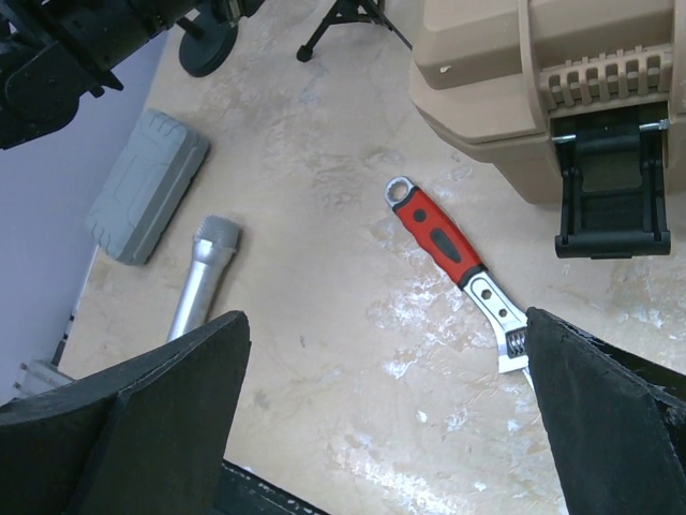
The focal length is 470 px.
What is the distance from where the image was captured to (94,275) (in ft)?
2.405

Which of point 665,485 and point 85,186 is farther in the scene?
point 85,186

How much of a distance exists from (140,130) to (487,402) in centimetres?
57.8

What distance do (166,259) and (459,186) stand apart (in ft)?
1.351

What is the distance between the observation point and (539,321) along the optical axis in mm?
132

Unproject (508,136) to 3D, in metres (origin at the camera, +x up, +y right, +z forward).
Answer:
(0.058, 0.079, 0.216)

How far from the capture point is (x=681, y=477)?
0.067 metres

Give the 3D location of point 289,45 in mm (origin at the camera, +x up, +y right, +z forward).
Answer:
(275, -68, 616)

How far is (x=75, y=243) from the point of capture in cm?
78.4

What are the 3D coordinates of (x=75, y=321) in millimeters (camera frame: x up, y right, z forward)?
(-96, -397, 731)

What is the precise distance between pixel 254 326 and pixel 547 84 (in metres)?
0.407

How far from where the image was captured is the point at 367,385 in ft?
1.406

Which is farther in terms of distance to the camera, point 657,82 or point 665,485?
point 657,82

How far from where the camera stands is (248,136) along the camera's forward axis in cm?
61.4

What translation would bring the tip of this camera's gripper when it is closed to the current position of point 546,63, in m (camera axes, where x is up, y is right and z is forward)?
(0.113, 0.077, 0.049)

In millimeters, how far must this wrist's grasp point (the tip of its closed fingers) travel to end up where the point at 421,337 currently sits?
272

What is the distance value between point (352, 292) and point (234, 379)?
0.331m

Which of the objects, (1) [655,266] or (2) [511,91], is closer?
(2) [511,91]

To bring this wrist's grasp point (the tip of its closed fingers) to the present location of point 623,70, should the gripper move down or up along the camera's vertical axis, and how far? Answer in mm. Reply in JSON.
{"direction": "up", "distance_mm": 104}

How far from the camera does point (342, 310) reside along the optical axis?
0.465 m

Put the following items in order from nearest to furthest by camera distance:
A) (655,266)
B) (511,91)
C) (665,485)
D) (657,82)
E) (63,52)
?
(665,485) → (657,82) → (511,91) → (655,266) → (63,52)

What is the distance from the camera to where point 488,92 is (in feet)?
0.710

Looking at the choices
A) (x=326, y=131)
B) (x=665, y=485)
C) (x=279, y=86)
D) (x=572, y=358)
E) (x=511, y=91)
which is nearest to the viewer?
(x=665, y=485)

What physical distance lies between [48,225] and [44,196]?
4.4 cm

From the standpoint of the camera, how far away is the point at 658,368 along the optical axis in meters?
0.090

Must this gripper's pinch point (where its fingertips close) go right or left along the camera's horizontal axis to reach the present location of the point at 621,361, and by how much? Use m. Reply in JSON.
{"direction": "right", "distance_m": 0.047}

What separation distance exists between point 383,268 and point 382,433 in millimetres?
151
